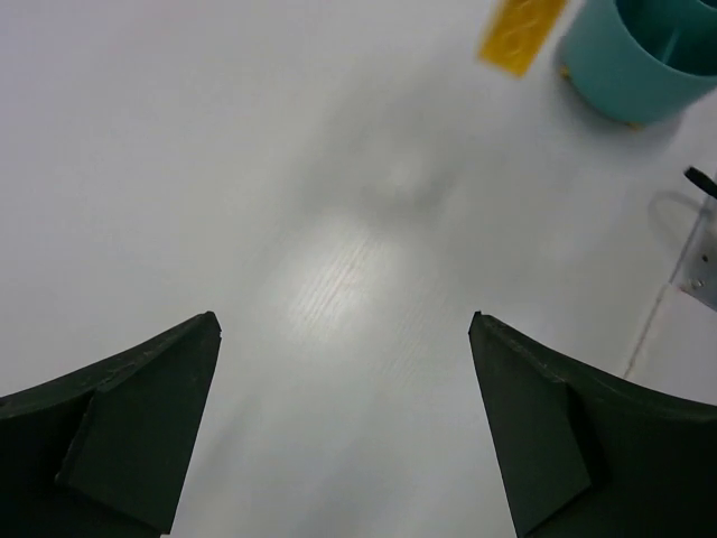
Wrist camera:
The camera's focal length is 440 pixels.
Input: Estimate the distance between the camera and the spot at <27, 351>.
(a) 20.5 cm (b) 57.5 cm (c) 96.4 cm (d) 34.3 cm
Output: d
Input: Let me know the depth of the spot at <378, 381>.
(a) 23.0 cm (b) 37.0 cm
Output: b
Input: Range to the spot at <152, 361>?
(a) 21.2 cm (b) 10.4 cm (c) 43.1 cm (d) 5.1 cm
Output: b
Input: What is the distance between the spot at <378, 381> and the spot at <152, 361>, measured point to point?
(a) 13.5 cm (b) 3.1 cm (c) 28.2 cm (d) 6.5 cm
Output: c
